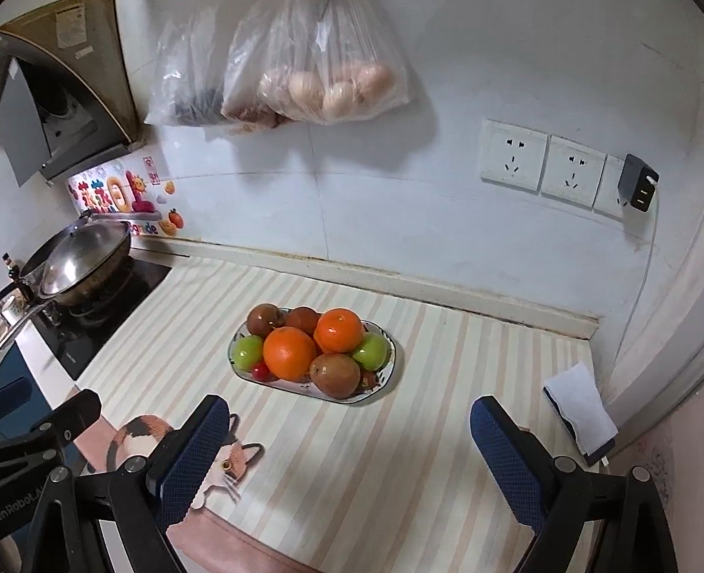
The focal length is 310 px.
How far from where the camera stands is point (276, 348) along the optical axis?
0.437 m

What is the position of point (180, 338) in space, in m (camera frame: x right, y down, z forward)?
(-0.355, 0.102, 0.567)

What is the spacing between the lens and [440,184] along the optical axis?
44.5cm

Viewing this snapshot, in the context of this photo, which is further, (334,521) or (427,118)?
(427,118)

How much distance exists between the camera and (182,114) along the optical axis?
0.359 metres

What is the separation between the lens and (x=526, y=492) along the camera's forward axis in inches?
2.51

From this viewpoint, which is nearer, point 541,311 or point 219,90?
point 219,90

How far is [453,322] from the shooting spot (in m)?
0.548

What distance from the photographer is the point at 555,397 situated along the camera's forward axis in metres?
0.392

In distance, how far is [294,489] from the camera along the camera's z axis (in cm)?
34.4

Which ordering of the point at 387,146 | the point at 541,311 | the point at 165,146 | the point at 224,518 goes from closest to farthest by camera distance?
the point at 224,518 → the point at 387,146 → the point at 541,311 → the point at 165,146

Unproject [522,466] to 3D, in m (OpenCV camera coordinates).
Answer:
(0.050, 0.051, 0.069)

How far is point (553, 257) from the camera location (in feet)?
1.429

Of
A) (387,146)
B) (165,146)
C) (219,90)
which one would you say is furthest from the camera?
(165,146)

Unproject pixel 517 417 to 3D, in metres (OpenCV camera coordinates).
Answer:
(0.254, 0.194, 0.395)

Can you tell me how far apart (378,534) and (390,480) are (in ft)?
0.253

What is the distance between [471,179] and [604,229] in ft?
0.764

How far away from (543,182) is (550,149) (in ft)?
0.170

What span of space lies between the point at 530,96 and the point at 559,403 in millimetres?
448

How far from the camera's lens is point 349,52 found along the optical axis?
294 millimetres

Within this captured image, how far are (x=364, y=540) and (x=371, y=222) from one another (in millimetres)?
495

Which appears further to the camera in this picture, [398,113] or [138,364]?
[138,364]

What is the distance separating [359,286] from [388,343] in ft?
0.611
